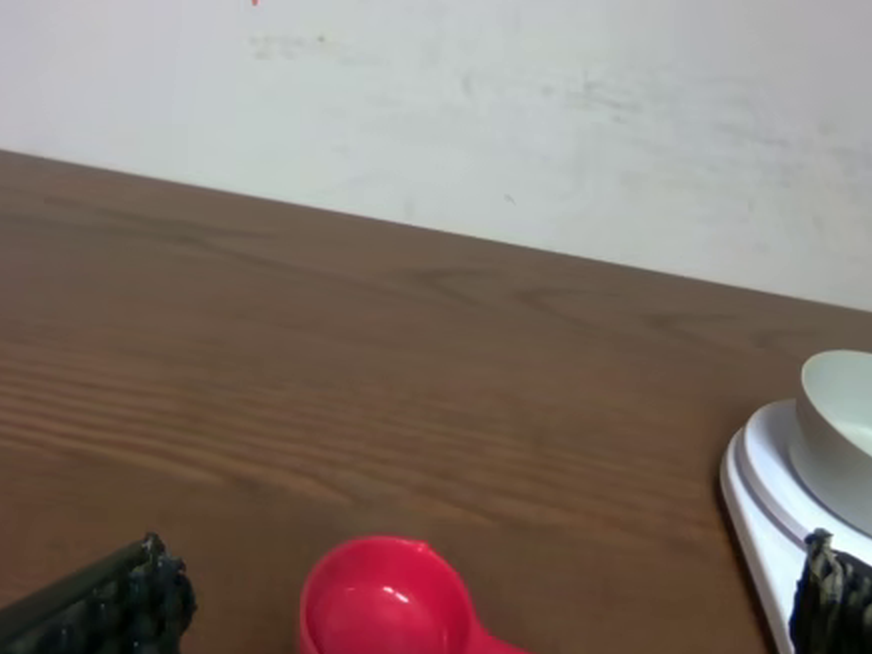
What side-to-side motion aligns the claw with the red plastic scoop near (397, 639) in mm? Count left as positive.
Answer:
39
How much up-down offset separates the red plastic scoop near (397, 639) from the TCP's approach line in the tool frame in mm? Count up as positive.
Answer:
-142
